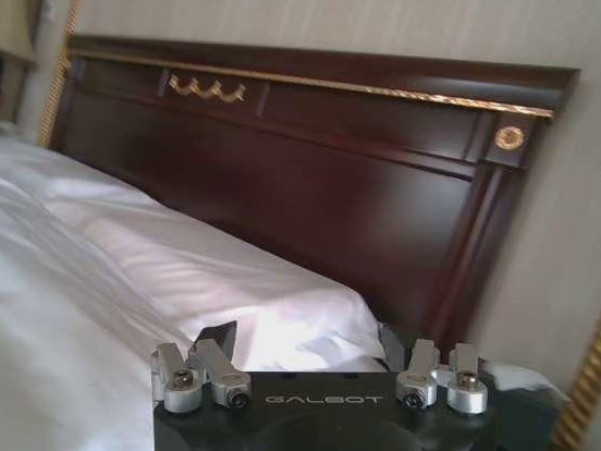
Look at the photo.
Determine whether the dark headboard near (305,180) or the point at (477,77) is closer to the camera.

point at (477,77)

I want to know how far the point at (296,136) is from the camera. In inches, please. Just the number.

45.1

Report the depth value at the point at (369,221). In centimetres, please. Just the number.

101.3

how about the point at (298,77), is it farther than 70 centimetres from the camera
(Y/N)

Y

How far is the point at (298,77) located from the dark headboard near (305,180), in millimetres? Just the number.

278

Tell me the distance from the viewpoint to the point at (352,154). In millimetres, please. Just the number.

1056

